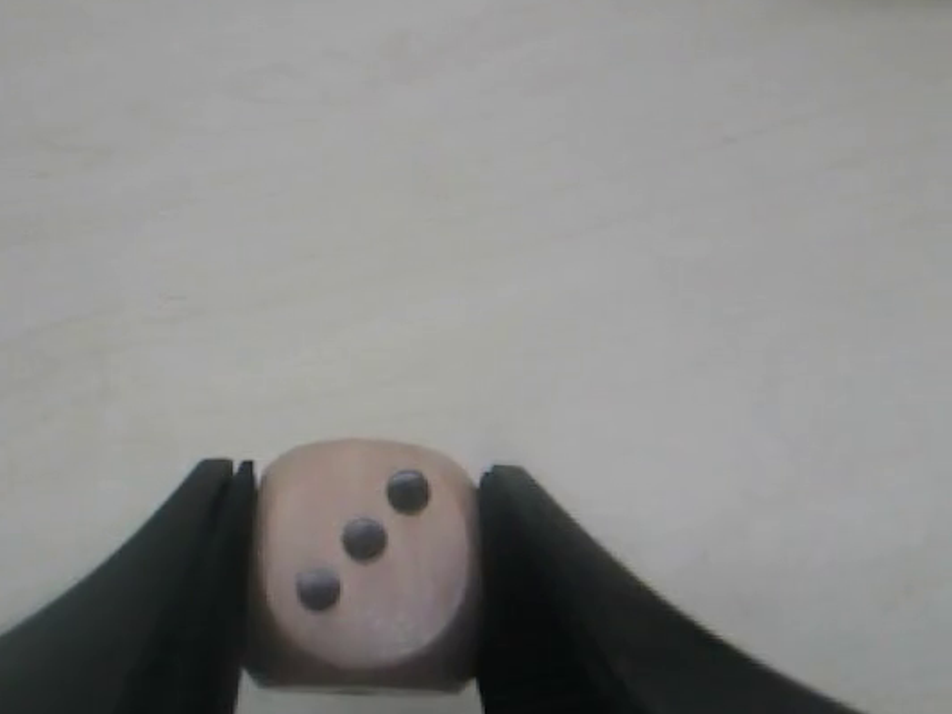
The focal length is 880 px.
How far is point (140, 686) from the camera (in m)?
0.065
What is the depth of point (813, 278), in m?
0.207
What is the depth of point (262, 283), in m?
0.219
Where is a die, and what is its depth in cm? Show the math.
Position in the image: (365, 589)
Endpoints: (358, 691), (374, 441)
Size in pixels = sqrt((374 - 358)**2 + (691 - 441)**2) = 251 px
True size ~ 2.8 cm
Depth = focal length * true size / size in pixels = 880 * 2.8 / 251 = 9.8 cm
